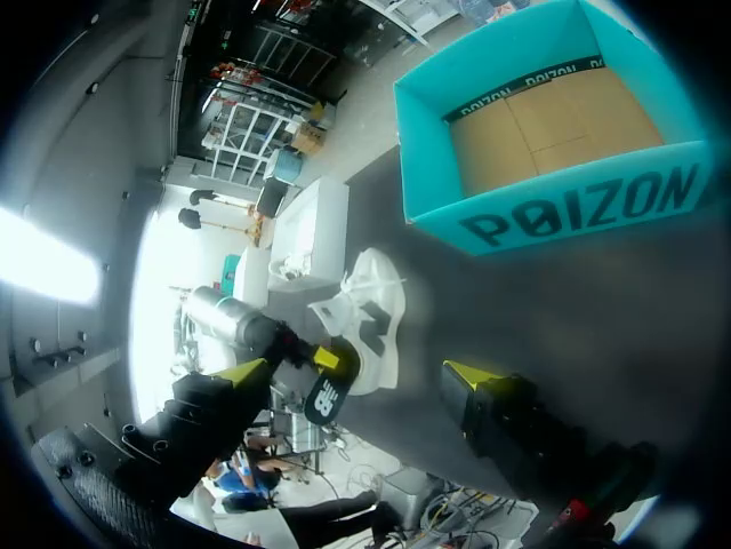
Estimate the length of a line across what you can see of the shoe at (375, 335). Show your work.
True size: about 23.0 cm
Opposite edges: (348, 276), (397, 383)
Size in pixels = sqrt((397 - 348)^2 + (383 - 276)^2) = 118 px
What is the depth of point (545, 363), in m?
0.226
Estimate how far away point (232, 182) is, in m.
4.278
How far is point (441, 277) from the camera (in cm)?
39.1
